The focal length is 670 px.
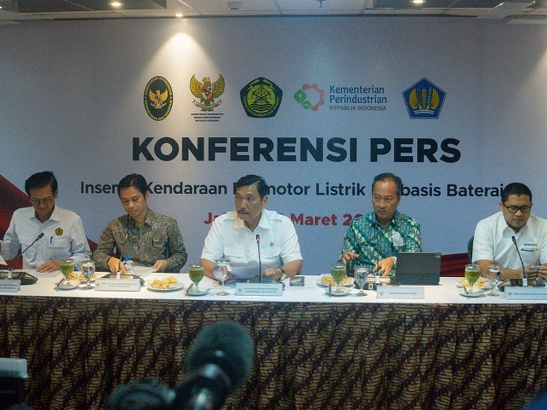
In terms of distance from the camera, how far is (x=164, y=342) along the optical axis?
3329mm

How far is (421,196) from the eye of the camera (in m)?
5.51

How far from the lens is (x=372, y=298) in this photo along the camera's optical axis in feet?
11.0

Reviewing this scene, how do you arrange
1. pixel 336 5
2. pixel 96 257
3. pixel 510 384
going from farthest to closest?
pixel 336 5, pixel 96 257, pixel 510 384

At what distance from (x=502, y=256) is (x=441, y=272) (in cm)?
135

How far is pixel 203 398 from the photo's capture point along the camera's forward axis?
2.29 ft

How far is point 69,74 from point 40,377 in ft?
10.1

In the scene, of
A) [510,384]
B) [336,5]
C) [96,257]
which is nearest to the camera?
[510,384]

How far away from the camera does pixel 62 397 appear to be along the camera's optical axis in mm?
3382

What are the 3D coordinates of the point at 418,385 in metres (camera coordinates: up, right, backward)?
(-0.87, 0.70, -3.24)

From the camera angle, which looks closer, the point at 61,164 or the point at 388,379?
the point at 388,379

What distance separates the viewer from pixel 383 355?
3.27 m

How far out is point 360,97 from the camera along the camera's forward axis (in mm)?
5485

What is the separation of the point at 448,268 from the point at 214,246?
2353 millimetres

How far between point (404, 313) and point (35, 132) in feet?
12.7

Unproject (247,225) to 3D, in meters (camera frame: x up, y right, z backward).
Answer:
(-0.13, -0.16, -4.13)

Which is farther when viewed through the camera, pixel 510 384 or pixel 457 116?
pixel 457 116

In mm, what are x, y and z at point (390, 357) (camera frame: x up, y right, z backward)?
(-750, 575, -3278)

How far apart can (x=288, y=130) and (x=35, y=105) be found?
86.9 inches

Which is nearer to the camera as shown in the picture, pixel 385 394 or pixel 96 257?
pixel 385 394

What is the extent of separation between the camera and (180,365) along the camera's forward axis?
10.9 ft

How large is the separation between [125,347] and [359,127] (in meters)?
2.94

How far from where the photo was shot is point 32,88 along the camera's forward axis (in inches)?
226
